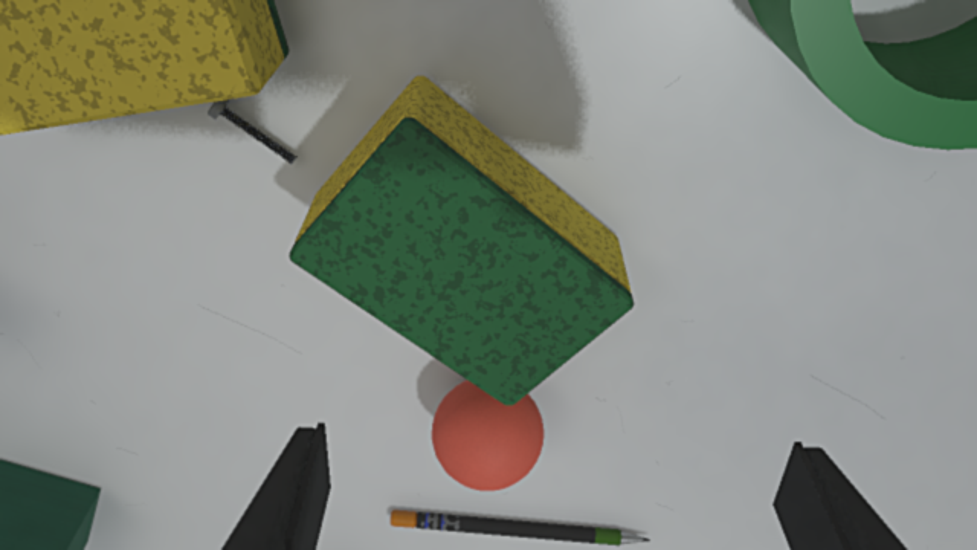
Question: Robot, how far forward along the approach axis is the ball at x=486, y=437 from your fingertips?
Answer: That'd be 9.1 cm.

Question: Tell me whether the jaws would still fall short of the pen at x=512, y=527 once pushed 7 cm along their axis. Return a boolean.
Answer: True

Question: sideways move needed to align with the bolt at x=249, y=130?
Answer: Estimate: 9.0 cm to the left.

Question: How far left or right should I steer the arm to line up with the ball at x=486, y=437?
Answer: From here, 1.5 cm to the left.

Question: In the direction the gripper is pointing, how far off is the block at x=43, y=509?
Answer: Close to 11.3 cm.

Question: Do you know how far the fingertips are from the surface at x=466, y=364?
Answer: Something like 10.1 cm.

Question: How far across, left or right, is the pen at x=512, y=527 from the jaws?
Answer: It comes to 0.4 cm to the left.

